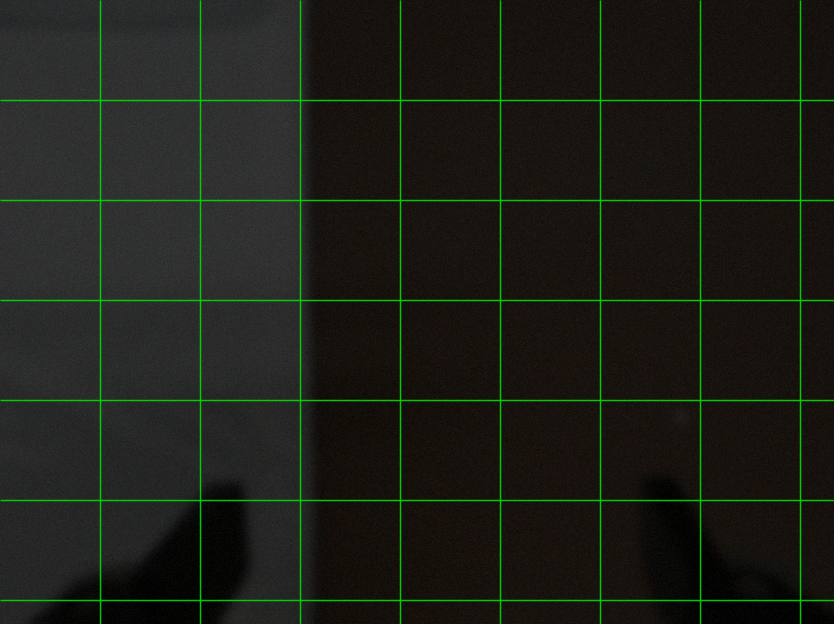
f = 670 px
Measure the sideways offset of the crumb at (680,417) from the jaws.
Right: 17.3 centimetres

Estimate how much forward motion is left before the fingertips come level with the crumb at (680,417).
Roughly 37.9 centimetres

